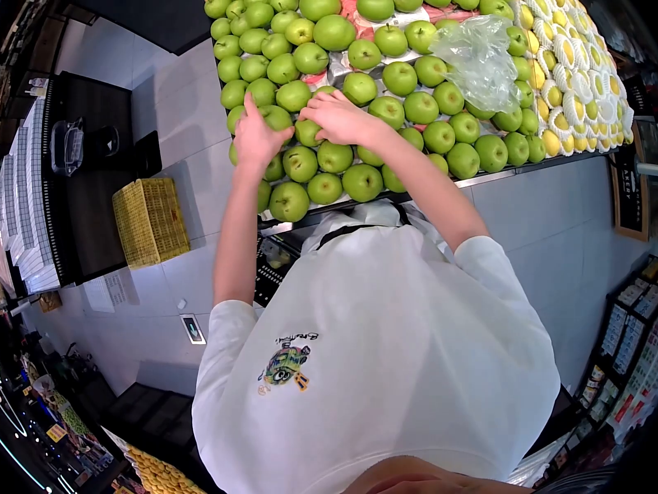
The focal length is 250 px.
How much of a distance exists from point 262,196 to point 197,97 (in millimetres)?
1379

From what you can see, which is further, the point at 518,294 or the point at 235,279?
the point at 235,279

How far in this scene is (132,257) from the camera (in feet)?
4.46

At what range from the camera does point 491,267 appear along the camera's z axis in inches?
11.98

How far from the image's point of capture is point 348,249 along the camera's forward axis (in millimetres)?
394

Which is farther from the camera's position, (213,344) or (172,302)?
(172,302)

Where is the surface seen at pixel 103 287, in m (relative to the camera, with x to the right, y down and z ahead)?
(-2.071, 0.422, 1.625)

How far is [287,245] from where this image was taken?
126.6 centimetres

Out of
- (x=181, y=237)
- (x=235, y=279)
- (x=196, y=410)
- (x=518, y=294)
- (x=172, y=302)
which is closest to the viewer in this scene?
(x=196, y=410)

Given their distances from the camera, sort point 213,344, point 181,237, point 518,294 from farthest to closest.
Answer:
point 181,237, point 213,344, point 518,294

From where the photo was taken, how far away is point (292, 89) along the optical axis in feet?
1.50

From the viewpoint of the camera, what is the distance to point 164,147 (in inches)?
58.91

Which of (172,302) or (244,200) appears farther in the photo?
(172,302)

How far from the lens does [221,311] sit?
0.36 meters

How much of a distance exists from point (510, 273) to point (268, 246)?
3.981ft

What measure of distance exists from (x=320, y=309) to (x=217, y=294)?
19.0 cm

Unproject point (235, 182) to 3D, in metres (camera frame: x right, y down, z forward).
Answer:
(-0.165, -0.112, 0.414)

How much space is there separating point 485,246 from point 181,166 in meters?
1.86

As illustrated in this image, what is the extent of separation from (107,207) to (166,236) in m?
0.50

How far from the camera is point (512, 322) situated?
22.8 centimetres

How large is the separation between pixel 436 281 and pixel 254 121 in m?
0.39

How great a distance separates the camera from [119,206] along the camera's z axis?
4.211 ft

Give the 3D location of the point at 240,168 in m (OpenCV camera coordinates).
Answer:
(-0.152, -0.135, 0.404)
